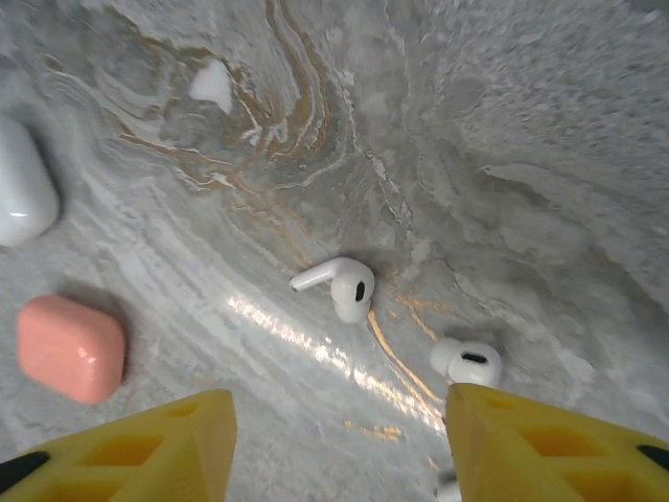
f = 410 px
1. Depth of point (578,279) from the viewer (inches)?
5 in
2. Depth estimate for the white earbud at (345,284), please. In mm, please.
140 mm
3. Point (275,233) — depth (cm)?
16 cm
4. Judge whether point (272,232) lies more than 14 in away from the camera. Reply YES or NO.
NO
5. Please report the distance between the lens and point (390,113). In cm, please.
14 cm
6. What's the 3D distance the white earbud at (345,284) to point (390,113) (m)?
0.06 m
